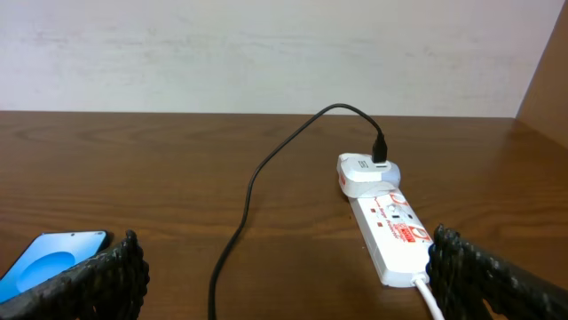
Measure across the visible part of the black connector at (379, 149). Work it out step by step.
True size ≈ 3.6 cm
Edge pixels: (379, 132), (379, 162)
Apparent size = 162 - 132 = 30 px
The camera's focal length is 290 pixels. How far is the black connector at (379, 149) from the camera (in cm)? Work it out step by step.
Distance from the camera = focal length * true size / apparent size = 290 * 3.6 / 30 = 34.8 cm
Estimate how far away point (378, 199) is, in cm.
34.7
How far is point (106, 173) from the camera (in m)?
0.43
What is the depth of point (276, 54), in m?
0.57
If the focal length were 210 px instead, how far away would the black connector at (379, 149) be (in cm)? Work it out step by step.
Distance from the camera = focal length * true size / apparent size = 210 * 3.6 / 30 = 25.2 cm
